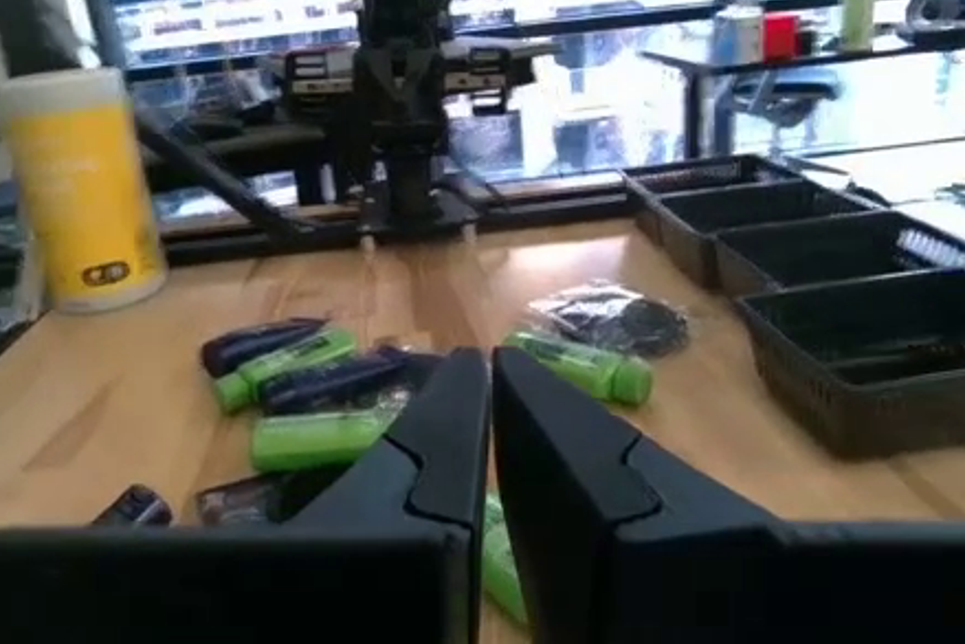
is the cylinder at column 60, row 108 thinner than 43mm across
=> No.
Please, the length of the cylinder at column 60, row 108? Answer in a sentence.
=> That's around 208mm.
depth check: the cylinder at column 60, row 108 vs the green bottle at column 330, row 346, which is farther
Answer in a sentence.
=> The cylinder is further away.
